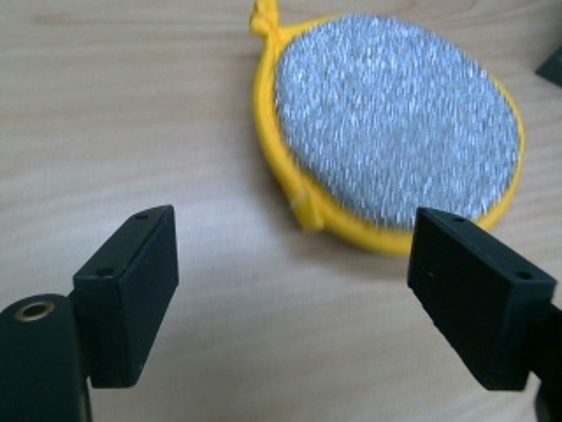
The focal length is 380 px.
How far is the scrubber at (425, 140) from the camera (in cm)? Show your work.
Physical span: about 10.9 cm
Edges: (253, 115), (522, 155)
Span in the image = sqrt((522 - 253)^2 + (155 - 115)^2) = 272 px
Distance = focal length * physical span / span in the image = 380 * 10.9 / 272 = 15.2 cm
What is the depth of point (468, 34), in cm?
22.7
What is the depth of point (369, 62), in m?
0.166
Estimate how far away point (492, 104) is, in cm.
16.1
